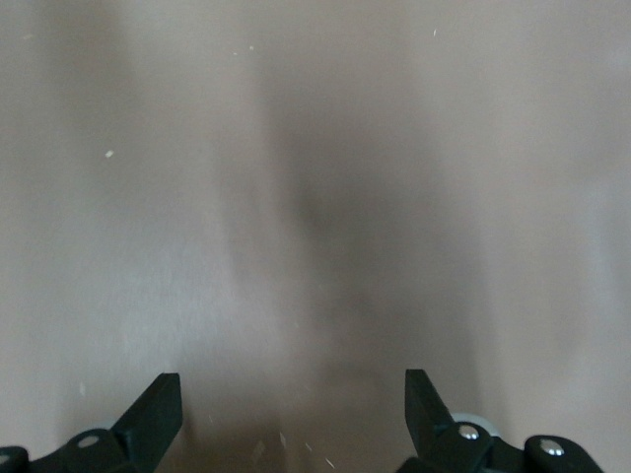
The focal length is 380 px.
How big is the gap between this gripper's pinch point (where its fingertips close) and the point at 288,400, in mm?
184

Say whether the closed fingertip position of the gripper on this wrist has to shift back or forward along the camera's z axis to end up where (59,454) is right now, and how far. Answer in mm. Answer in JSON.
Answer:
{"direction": "back", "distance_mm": 62}

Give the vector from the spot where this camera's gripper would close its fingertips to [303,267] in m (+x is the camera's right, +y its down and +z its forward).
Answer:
(-0.003, -0.039, 0.170)

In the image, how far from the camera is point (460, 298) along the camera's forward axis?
1.177 ft

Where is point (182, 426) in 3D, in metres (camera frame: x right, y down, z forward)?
(-0.113, 0.154, 0.315)

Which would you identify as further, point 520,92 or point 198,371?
point 520,92

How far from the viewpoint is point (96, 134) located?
305 millimetres

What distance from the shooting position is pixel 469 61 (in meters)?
0.36

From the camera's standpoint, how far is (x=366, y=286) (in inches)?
13.53

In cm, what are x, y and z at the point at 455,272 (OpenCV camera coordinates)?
(12.9, 3.0, 35.8)

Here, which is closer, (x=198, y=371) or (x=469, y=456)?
(x=469, y=456)

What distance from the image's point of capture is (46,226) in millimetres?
299

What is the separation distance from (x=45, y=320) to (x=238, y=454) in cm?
19.0

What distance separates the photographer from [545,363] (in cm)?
37.2

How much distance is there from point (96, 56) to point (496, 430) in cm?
48.2

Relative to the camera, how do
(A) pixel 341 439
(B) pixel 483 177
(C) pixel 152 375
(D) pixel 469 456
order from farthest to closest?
(B) pixel 483 177
(A) pixel 341 439
(C) pixel 152 375
(D) pixel 469 456

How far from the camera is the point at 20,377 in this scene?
29.5 centimetres

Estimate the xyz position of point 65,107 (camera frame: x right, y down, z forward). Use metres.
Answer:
(-0.201, -0.106, 0.301)

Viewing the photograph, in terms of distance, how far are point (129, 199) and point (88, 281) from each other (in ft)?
0.24

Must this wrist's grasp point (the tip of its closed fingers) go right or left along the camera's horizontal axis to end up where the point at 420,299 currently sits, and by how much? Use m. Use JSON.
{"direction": "right", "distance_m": 0.104}

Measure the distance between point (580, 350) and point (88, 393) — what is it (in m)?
0.45

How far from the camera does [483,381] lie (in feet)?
1.19

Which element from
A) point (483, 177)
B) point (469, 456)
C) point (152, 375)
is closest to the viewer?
point (469, 456)

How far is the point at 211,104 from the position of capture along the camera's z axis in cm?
32.0

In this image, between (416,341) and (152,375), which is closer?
(152,375)

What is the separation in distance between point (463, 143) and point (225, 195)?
226 millimetres

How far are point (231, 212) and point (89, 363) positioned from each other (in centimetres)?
16.5
